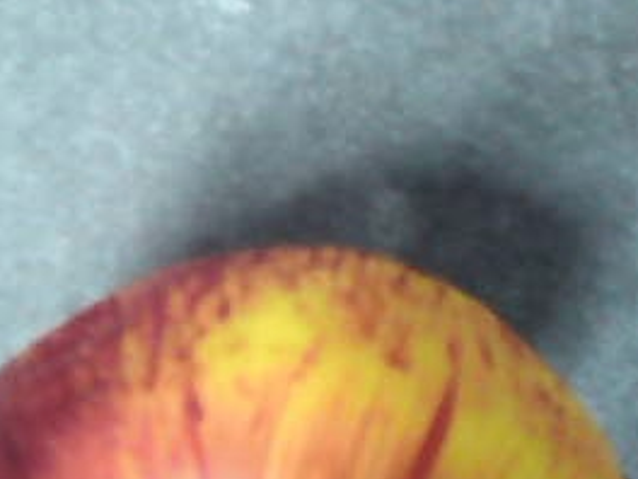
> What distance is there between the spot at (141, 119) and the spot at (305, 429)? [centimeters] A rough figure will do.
7 cm
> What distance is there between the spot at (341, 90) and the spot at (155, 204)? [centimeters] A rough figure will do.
3 cm
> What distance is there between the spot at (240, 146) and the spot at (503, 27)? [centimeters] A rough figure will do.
4 cm
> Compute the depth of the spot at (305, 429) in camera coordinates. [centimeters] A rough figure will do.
8 cm
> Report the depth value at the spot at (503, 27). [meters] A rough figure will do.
0.14 m
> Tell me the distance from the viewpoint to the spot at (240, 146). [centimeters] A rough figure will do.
14 cm
